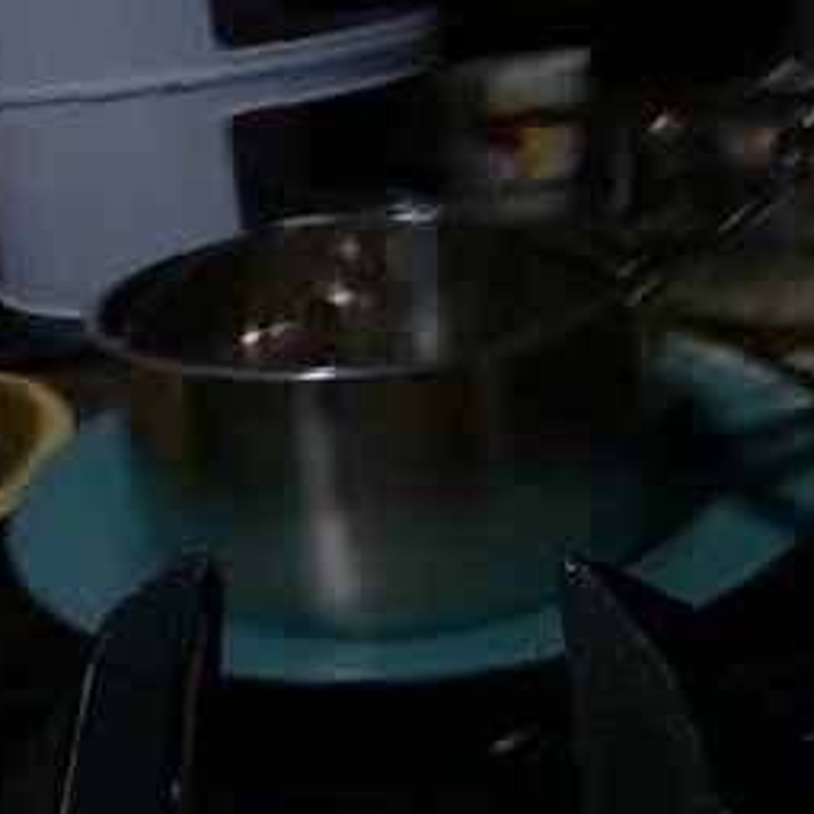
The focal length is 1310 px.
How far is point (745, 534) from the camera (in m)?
0.30
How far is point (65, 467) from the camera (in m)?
0.38
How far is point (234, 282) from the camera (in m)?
0.39
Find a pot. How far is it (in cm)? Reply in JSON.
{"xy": [394, 410], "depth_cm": 27.7}
